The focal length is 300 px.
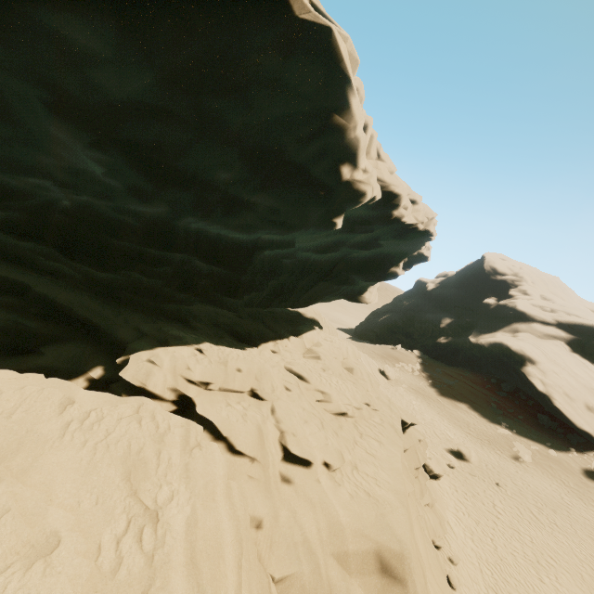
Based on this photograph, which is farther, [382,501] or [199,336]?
[199,336]

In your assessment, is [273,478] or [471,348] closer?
[273,478]

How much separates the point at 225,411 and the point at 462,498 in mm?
17160

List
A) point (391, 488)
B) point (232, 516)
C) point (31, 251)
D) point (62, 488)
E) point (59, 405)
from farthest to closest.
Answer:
point (31, 251) → point (391, 488) → point (59, 405) → point (232, 516) → point (62, 488)

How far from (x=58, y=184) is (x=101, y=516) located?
7.44 meters

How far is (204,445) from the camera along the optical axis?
4738 mm

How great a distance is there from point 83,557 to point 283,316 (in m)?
18.6

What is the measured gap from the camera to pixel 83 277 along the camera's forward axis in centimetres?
1145

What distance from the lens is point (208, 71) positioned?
4414 millimetres

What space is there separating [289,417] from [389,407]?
20.2 feet

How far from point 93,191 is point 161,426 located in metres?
6.20

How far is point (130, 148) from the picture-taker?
550 centimetres

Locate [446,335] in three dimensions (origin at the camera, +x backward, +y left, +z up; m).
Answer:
(-44.06, -22.24, -5.71)

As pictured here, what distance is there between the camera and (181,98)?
15.5 feet

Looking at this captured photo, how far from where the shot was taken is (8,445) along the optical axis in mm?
3592

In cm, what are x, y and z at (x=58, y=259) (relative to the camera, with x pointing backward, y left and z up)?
(-1031, 827, 131)

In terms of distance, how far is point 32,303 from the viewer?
31.5ft

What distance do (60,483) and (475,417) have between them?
3400 cm

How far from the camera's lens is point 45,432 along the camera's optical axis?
12.6 feet

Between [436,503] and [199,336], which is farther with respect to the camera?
[436,503]

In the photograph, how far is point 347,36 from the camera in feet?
14.9

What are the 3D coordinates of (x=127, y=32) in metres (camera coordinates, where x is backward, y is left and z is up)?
(-3.55, 2.03, 3.17)

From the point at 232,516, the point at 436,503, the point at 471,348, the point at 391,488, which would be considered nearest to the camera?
the point at 232,516
